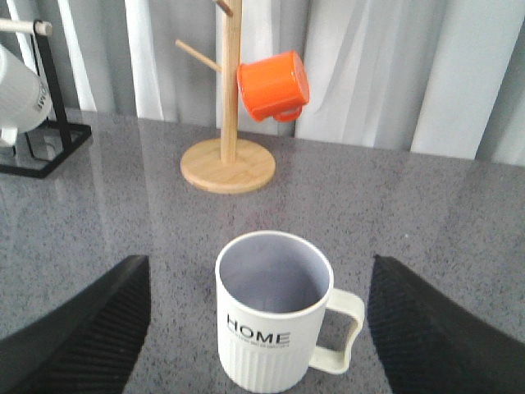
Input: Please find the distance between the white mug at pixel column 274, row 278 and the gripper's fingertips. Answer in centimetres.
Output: 23.3 centimetres.
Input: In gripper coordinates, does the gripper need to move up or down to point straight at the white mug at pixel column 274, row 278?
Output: Down.
